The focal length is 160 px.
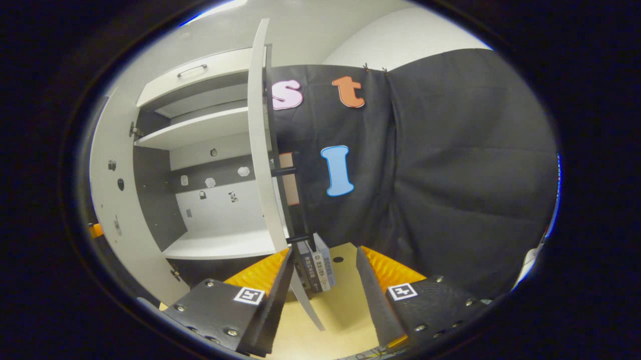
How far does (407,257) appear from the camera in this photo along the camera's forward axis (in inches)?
12.02

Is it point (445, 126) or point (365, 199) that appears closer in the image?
point (445, 126)

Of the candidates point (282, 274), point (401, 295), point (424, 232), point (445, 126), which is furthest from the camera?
point (424, 232)

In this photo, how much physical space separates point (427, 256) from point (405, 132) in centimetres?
28.5

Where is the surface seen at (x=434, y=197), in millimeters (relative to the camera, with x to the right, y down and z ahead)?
(189, 25, 220)

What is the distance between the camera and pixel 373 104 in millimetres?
243

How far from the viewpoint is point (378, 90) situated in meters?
0.239

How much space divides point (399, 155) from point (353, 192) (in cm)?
11.7

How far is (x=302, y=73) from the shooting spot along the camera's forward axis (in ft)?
0.694

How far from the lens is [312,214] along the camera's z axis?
26.5 cm

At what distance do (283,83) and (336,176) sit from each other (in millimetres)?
200

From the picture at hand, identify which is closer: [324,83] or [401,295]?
[401,295]

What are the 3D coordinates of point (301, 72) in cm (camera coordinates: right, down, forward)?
(-3.5, -21.7, 21.1)

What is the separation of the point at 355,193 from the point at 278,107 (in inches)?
8.09

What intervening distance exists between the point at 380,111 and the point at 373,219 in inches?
9.19

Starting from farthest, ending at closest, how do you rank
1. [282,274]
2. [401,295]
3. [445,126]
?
[445,126]
[282,274]
[401,295]

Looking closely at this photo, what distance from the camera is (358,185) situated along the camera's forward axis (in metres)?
0.270

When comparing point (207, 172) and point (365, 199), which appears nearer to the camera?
point (207, 172)

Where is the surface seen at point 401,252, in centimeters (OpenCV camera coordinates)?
(19.1, 18.4, 31.6)

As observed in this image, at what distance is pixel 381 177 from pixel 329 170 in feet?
0.321

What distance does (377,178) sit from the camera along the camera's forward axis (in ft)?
0.900

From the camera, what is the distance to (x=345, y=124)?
243mm

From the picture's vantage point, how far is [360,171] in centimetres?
26.5
